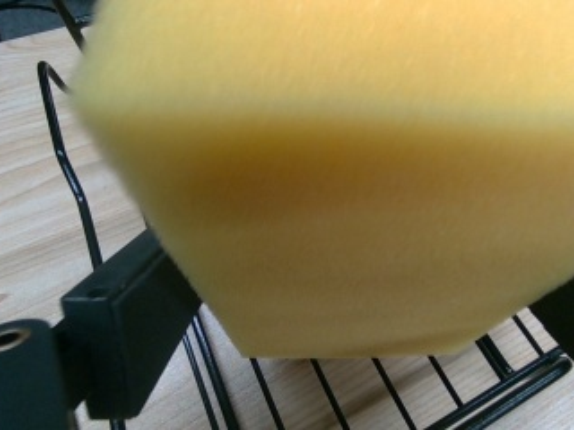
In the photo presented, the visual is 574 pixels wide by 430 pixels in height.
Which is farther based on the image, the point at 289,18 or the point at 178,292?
the point at 178,292

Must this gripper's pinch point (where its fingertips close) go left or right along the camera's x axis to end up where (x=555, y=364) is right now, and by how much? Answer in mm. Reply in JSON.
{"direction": "right", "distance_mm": 53}

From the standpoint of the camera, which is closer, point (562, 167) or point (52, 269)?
point (562, 167)

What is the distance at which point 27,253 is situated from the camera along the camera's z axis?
0.624 ft

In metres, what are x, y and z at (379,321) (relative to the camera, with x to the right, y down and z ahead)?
(0.018, 0.020, 0.072)

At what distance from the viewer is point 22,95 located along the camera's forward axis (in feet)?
0.789

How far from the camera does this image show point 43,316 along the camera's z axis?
0.575ft

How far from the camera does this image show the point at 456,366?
0.153 meters

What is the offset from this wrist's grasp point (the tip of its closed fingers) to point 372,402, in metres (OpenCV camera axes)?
(0.013, 0.066, 0.038)

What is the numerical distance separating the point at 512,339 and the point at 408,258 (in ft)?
0.461

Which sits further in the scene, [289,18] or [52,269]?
[52,269]

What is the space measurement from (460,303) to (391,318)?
13mm

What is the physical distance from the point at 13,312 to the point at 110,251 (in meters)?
0.044

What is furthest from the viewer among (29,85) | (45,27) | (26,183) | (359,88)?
(45,27)

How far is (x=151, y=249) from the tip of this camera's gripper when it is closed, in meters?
0.057

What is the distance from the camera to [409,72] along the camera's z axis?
0.031m

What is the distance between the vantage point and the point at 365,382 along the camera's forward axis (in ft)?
0.504

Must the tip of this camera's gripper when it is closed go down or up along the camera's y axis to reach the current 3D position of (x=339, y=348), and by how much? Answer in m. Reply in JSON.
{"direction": "down", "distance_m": 0.024}

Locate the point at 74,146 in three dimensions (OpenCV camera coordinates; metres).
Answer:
(-0.113, -0.037, 0.220)

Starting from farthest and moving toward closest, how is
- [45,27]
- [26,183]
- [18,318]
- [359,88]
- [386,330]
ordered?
[45,27] > [26,183] > [18,318] > [386,330] > [359,88]

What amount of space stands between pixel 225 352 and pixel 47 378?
11.3 cm

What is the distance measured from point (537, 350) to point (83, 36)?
234 millimetres

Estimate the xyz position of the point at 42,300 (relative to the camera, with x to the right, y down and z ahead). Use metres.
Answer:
(-0.105, 0.037, 0.179)

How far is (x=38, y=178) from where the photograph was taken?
211mm

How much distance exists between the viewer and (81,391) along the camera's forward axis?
0.225 feet

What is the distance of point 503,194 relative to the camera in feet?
0.120
